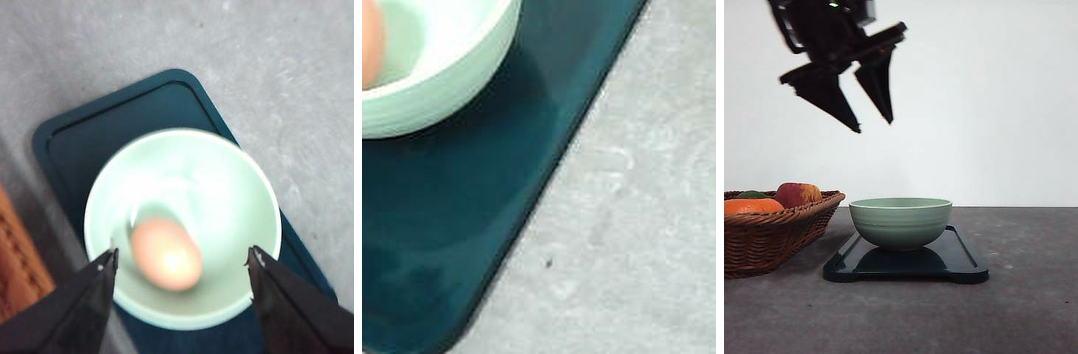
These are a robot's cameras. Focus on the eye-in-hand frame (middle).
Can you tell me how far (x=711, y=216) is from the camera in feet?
1.06

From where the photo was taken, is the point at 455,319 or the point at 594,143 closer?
the point at 455,319

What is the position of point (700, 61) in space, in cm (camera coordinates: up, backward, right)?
(5.1, -36.9, 7.2)

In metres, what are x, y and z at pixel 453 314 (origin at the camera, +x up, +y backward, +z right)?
(-0.053, -0.306, -0.033)

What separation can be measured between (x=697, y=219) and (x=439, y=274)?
0.11 meters

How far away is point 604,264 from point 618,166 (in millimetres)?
47

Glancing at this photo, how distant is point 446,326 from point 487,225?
0.05m

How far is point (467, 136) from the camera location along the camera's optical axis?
1.180 ft

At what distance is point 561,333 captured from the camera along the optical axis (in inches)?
11.98

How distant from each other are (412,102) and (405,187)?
48mm

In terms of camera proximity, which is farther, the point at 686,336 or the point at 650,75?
the point at 650,75

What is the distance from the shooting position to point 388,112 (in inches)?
12.51

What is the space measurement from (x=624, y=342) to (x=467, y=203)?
90 millimetres

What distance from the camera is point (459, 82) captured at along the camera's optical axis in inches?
12.71

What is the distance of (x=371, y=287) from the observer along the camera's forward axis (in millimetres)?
321

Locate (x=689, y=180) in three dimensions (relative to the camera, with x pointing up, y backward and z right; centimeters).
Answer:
(-0.2, -33.5, 6.2)

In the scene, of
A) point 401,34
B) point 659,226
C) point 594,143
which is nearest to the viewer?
point 659,226

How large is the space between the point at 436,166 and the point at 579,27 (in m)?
0.10

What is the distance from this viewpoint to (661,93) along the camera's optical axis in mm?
363

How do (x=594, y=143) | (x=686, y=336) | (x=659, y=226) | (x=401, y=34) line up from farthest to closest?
(x=401, y=34) > (x=594, y=143) > (x=659, y=226) > (x=686, y=336)

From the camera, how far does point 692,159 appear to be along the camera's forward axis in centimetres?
34.1

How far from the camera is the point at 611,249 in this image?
0.32 m
